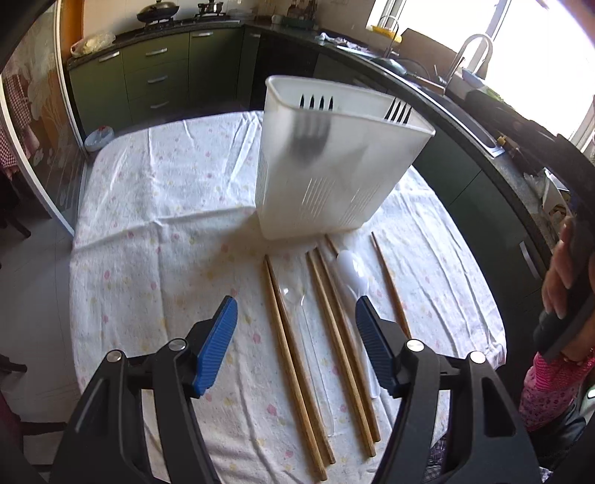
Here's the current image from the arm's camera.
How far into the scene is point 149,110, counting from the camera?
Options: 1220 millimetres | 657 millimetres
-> 1220 millimetres
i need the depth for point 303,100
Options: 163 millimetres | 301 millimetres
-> 163 millimetres
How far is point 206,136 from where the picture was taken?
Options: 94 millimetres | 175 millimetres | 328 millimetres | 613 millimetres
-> 328 millimetres
